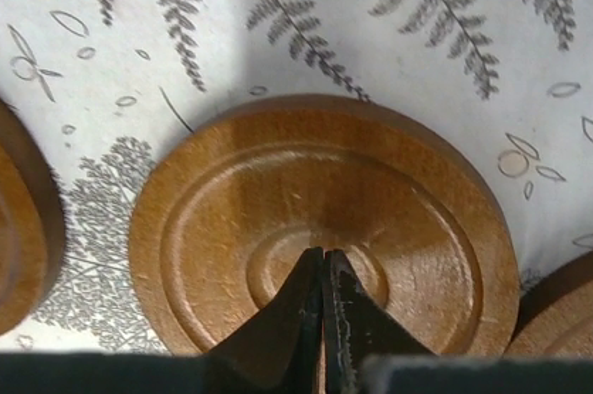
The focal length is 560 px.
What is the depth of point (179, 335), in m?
0.17
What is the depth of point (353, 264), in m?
0.15
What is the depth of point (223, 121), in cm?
13.6
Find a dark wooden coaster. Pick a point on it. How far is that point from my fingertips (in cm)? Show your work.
Where the fingertips would meet: at (324, 258), depth ≈ 14.9 cm
Dark wooden coaster: at (291, 175), depth ≈ 13.9 cm
Ahead = object depth - fingertip depth = 13.9 - 14.9 = -1.0 cm
Right of the fingertips ≈ -0.8 cm
Down from the fingertips ≈ -2.2 cm
Straight-line distance = √(ahead² + right² + down²) = √((-1.0)² + (-0.8)² + (-2.2)²) = 2.5 cm
